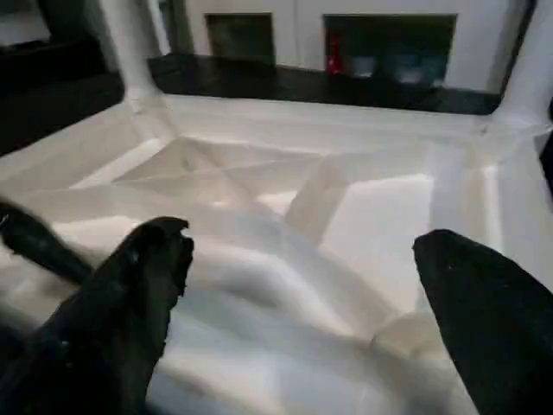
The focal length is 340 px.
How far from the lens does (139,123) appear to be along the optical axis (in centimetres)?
47.2

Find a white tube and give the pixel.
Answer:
(260,286)

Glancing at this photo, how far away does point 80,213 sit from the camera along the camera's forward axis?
1.029 feet
